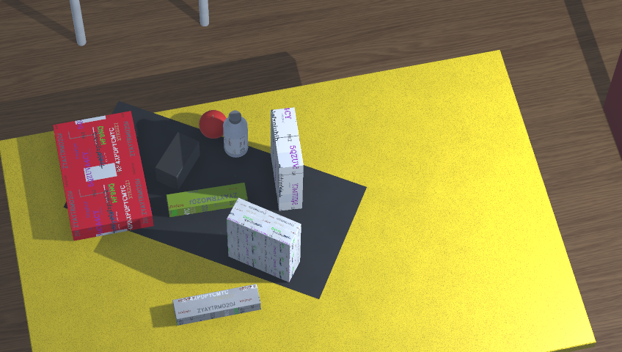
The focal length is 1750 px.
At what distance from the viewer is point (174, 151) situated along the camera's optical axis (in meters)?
4.146

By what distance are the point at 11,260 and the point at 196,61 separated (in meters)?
0.842

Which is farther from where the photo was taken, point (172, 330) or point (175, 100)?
point (175, 100)

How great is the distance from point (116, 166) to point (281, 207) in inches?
15.75

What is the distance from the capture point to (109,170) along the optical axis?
162.69 inches

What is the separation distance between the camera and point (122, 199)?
409.6cm

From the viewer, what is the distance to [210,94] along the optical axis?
5.265 m

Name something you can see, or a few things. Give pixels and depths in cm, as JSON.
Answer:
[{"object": "bottle", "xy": [235, 135], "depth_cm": 412.6}]

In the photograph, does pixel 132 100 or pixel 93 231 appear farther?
pixel 132 100

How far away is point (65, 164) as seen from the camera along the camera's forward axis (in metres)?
4.138

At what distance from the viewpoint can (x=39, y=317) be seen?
13.141 ft

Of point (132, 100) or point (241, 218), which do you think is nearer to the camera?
point (241, 218)

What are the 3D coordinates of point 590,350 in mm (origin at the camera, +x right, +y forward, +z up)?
(777, 4884, -485)

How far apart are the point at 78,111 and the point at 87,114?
31mm

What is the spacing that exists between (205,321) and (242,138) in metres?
0.451

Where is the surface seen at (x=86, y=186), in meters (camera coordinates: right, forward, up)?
(-0.527, 4.110, -0.025)

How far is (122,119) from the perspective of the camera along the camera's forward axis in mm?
4200

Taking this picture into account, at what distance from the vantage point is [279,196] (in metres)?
4.086
